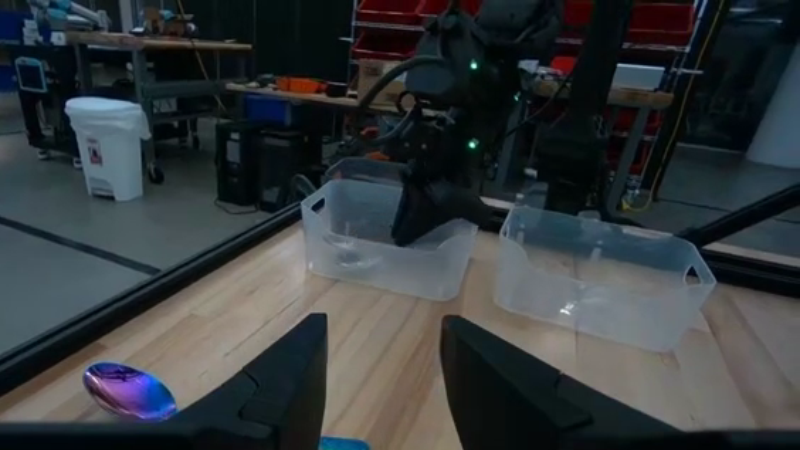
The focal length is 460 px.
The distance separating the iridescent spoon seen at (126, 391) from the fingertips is 10 inches.
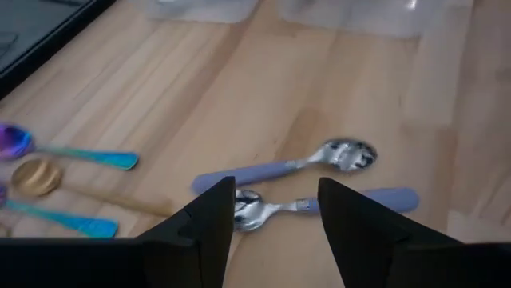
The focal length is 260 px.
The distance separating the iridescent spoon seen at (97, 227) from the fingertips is 7 inches.
